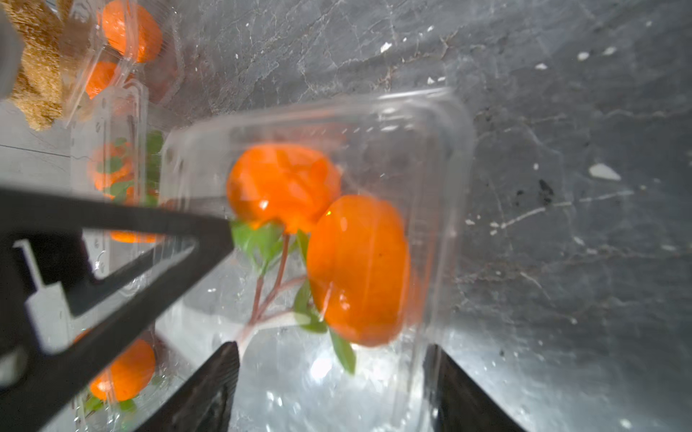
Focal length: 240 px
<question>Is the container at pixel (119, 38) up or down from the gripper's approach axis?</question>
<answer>up</answer>
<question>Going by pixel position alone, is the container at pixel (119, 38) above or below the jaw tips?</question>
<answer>above</answer>
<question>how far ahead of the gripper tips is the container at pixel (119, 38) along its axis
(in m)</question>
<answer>approx. 0.259 m</answer>
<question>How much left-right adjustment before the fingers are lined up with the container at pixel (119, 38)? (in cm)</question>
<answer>left by 24.1 cm</answer>
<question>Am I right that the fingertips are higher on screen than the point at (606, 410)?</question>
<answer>yes</answer>
